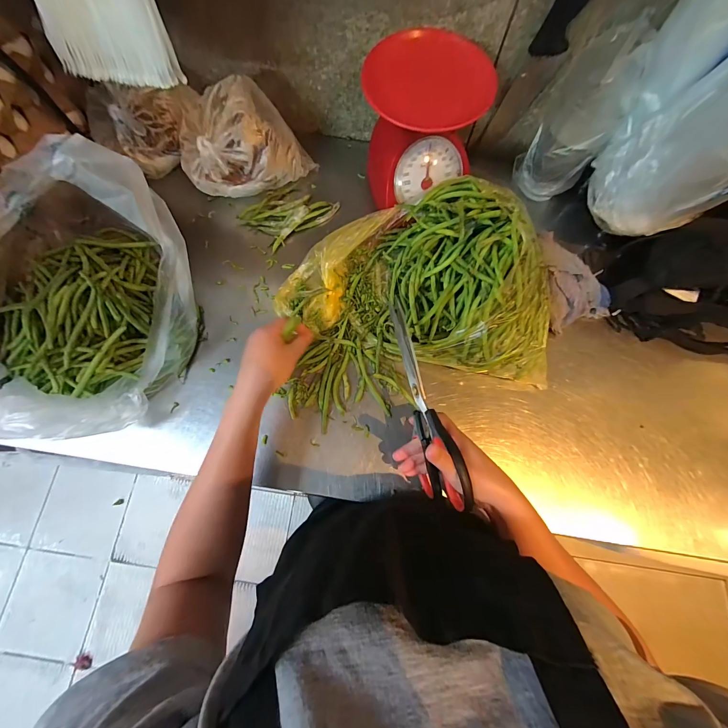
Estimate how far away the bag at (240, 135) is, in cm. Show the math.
Endpoints: (209, 86), (281, 187)
Actual size ≈ 18.7 cm
Size in pixels = sqrt((281 - 209)^2 + (187 - 86)^2) = 124 px
Focal length ≈ 320 px
Distance from the camera = focal length * actual size / size in pixels = 320 * 18.7 / 124 = 48.3 cm
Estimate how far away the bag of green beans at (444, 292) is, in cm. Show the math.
Endpoints: (277, 313), (545, 261)
Actual size ≈ 35.4 cm
Size in pixels = sqrt((545 - 277)^2 + (313 - 261)^2) = 273 px
Distance from the camera = focal length * actual size / size in pixels = 320 * 35.4 / 273 = 41.5 cm
